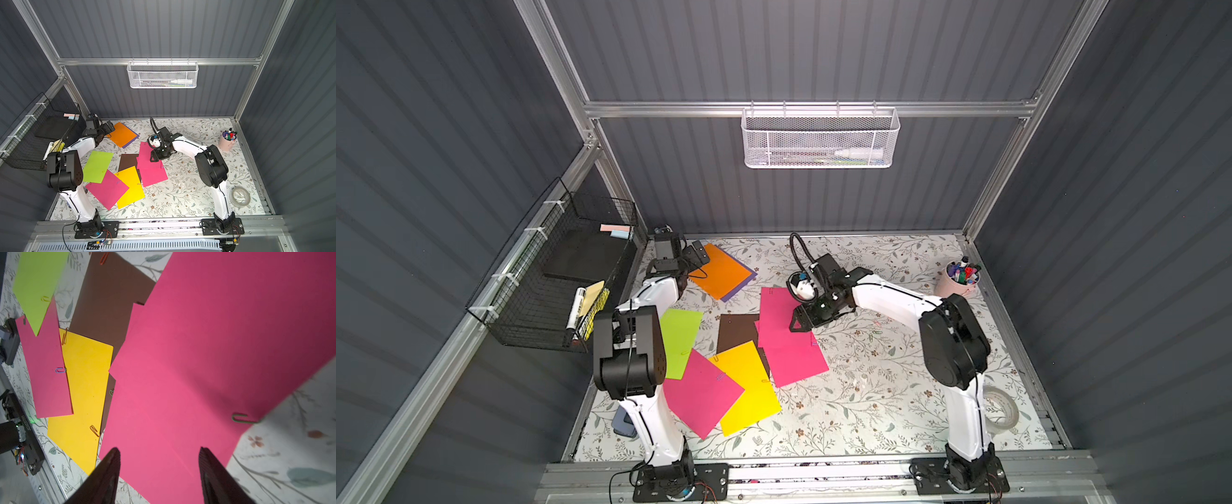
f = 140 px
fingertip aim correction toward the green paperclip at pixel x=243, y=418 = 7.0 centimetres right, 0.3 centimetres up.
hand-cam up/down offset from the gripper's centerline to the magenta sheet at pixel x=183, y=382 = 1.8 centimetres up.
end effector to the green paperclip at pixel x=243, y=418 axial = 3.1 centimetres.
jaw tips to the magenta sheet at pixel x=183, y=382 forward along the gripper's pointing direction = 6.2 centimetres.
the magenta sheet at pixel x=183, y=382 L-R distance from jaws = 2.1 centimetres right.
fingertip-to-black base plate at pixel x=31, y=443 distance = 38.0 centimetres.
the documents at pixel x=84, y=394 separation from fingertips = 18.1 centimetres.
